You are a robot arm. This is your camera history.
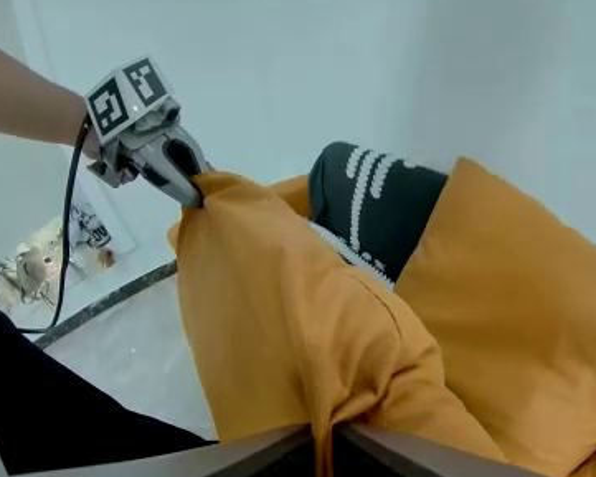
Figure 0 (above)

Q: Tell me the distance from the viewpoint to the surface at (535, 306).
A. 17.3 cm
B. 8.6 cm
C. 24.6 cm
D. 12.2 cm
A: C
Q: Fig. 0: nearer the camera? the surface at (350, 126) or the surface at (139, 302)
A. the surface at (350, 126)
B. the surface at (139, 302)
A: A
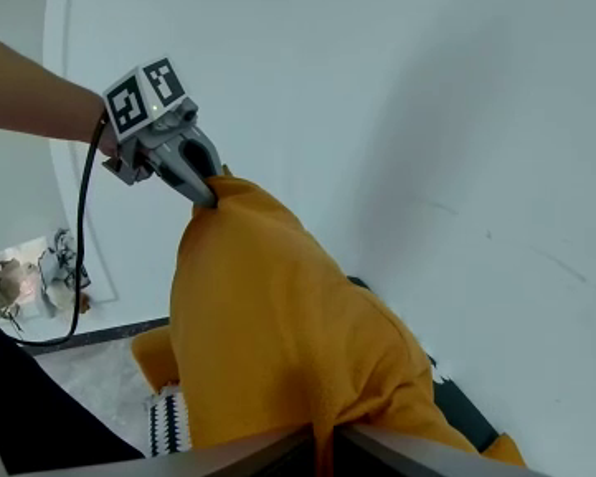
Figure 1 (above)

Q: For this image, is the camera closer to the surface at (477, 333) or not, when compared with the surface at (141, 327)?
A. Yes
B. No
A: A
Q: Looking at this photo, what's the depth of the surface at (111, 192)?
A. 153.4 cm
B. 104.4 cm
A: B
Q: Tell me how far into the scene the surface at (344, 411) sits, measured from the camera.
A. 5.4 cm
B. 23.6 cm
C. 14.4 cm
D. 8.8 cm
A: D
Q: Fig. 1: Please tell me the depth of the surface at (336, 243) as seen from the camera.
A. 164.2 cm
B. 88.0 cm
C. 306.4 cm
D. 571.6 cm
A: B
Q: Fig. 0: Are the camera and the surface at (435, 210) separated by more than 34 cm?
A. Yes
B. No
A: A
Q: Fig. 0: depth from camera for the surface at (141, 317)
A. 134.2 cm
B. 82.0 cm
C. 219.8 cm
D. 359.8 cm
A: A
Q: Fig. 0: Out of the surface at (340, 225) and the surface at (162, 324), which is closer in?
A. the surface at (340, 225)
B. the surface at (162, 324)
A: A
